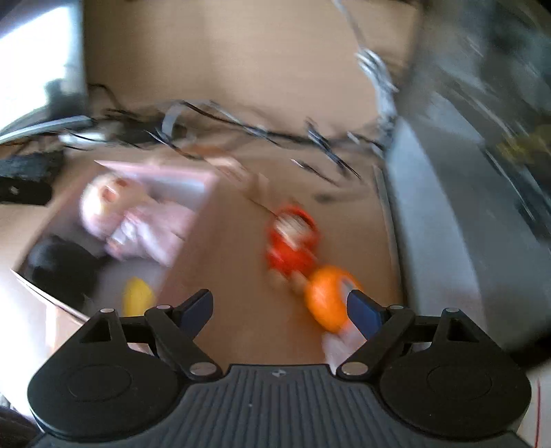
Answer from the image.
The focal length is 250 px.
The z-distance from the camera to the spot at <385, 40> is 282 mm.
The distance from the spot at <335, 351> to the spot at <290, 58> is 402 mm.
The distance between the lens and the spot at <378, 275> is 277 mm.
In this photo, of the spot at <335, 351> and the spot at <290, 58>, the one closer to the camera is the spot at <335, 351>.
